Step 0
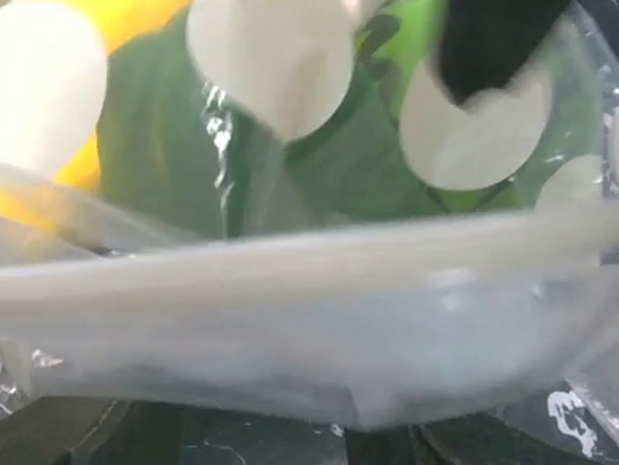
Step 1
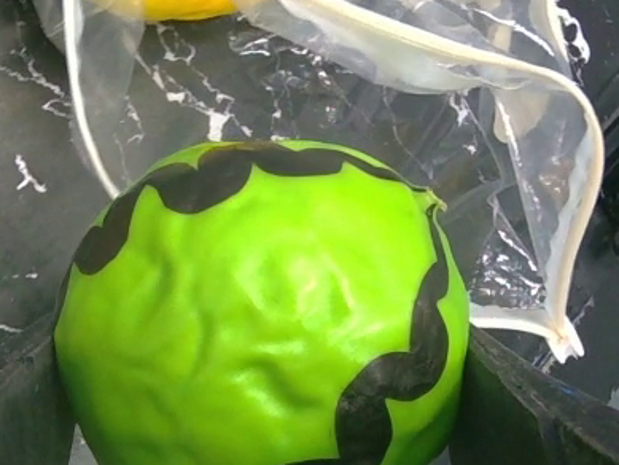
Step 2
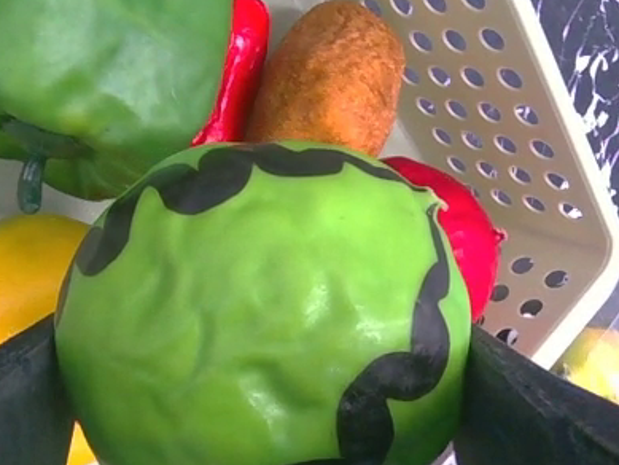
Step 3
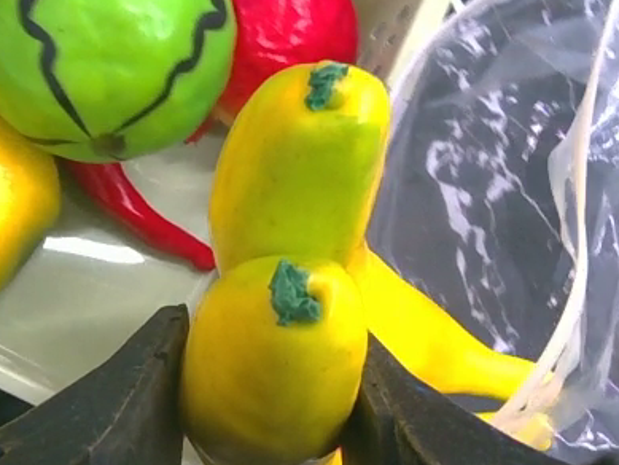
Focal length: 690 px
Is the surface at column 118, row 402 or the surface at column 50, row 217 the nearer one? the surface at column 118, row 402
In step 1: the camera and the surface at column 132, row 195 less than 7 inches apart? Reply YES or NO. YES
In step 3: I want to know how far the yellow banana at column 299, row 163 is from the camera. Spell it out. four inches
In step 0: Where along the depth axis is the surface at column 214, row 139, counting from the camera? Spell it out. four inches
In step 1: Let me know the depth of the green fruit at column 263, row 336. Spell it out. four inches
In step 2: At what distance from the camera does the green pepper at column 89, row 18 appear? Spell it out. six inches
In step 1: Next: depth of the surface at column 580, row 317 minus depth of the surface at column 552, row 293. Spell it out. seven inches
